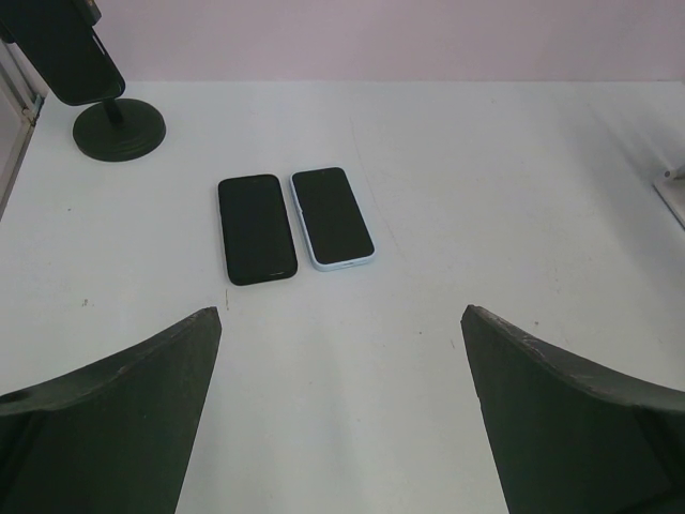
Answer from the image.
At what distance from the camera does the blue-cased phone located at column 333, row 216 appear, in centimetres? Estimated at 50.0 centimetres.
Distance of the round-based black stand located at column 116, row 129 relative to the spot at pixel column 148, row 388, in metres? About 0.542 metres.
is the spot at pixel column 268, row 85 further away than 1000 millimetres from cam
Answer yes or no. no
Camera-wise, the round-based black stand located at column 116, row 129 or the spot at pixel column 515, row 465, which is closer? The nearer one is the spot at pixel column 515, row 465.
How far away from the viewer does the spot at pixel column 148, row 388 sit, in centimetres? The camera is 9.6 centimetres from the spot at pixel column 148, row 388.
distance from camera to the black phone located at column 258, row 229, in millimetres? The black phone located at column 258, row 229 sits about 478 millimetres away.
